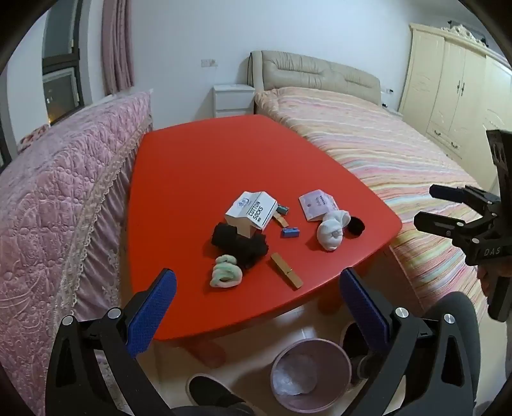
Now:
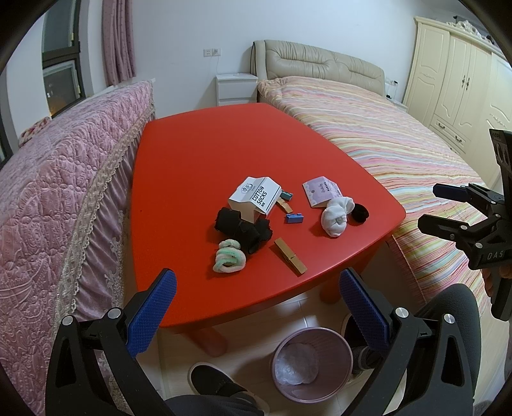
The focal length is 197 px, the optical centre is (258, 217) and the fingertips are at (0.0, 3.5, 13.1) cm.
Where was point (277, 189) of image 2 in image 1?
[273, 204]
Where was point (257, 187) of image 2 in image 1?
[253, 202]
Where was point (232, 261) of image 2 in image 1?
[228, 276]
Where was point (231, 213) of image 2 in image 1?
[228, 229]
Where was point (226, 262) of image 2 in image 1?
[223, 277]
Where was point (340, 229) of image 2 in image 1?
[336, 242]
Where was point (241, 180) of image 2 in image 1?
[238, 194]
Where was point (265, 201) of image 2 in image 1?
[261, 216]
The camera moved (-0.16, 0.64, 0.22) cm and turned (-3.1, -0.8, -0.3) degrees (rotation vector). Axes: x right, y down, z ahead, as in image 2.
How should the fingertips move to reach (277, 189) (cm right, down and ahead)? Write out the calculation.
Match in image 1: (273, 204)
Lens distortion: small
With the camera's turn undone = (273, 204) rotated by (3.1, 0.8, 0.3) degrees = (276, 193)
Shift in y = 193 - 189 = 4 px, too small to triangulate
Depth: about 31.0 cm
Right of the camera: about 3.1 cm
Down from the camera: about -4.3 cm
Offset = (right, down, depth) - fingertips = (3.1, -4.3, 31.0) - (0.0, 3.5, 13.1) = (3.1, -7.8, 17.9) cm
Between the fingers? no
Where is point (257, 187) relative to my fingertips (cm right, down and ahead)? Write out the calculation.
Match in image 1: (253, 202)
Lens distortion: small
With the camera's turn undone = (253, 202) rotated by (3.1, 0.8, 0.3) degrees = (256, 191)
Shift in y = 191 - 187 = 4 px, too small to triangulate
Depth: about 29.8 cm
Right of the camera = (x - centre x) * depth / focal length = (257 - 258) * 29.8 / 197 = -0.2 cm
Down from the camera = (y - centre y) * depth / focal length = (187 - 217) * 29.8 / 197 = -4.5 cm
Offset = (right, down, depth) - fingertips = (-0.2, -4.5, 29.8) - (0.0, 3.5, 13.1) = (-0.2, -8.0, 16.7) cm
Between the fingers? no
